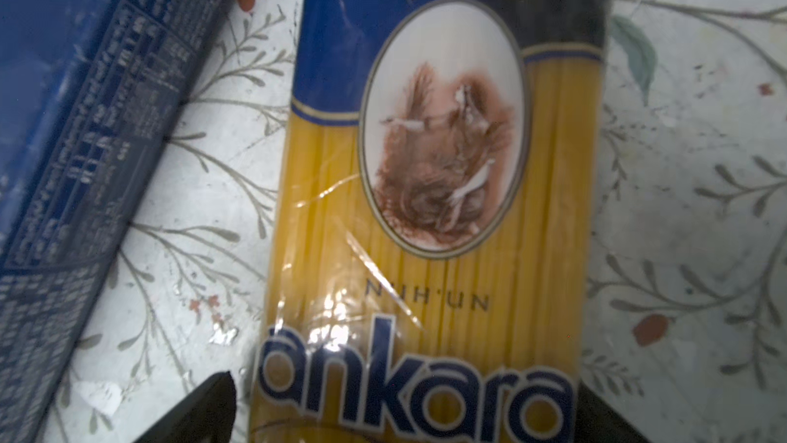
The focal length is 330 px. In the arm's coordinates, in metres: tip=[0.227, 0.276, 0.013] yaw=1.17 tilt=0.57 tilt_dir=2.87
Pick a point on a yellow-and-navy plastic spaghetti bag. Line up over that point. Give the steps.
Yellow-and-navy plastic spaghetti bag: pixel (417, 372)
Spot straight below the gripper: (388, 392)
Error right in the image ≈ 0.008 m
Error up in the image ≈ 0.014 m
Image right, in the arm's axes = (cos(yaw), sin(yaw)) = (cos(1.17), sin(1.17)) = (0.390, 0.921)
Image up, in the arm's axes = (-sin(yaw), cos(yaw)) = (-0.921, 0.390)
Move = error right * image right + error up * image up = 0.008 * (0.390, 0.921) + 0.014 * (-0.921, 0.390) = (-0.010, 0.013) m
Goal = tip + move = (0.227, 0.276) + (-0.010, 0.013) = (0.217, 0.289) m
Length of the move = sqrt((-0.010)^2 + 0.013^2) = 0.016 m
Lined up to begin with (within 0.02 m)? 0.016 < 0.02, so yes
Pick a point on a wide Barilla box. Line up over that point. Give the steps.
Wide Barilla box: pixel (81, 4)
Spot straight below the gripper: (388, 392)
Error right in the image ≈ -0.067 m
Error up in the image ≈ 0.091 m
Image right, in the arm's axes = (cos(yaw), sin(yaw)) = (cos(1.17), sin(1.17)) = (0.390, 0.921)
Image up, in the arm's axes = (-sin(yaw), cos(yaw)) = (-0.921, 0.390)
Move = error right * image right + error up * image up = -0.067 * (0.390, 0.921) + 0.091 * (-0.921, 0.390) = (-0.110, -0.026) m
Goal = tip + move = (0.227, 0.276) + (-0.110, -0.026) = (0.117, 0.250) m
Length of the move = sqrt((-0.110)^2 + (-0.026)^2) = 0.113 m
Lined up to begin with (within 0.02 m)? 0.113 >= 0.02, so no
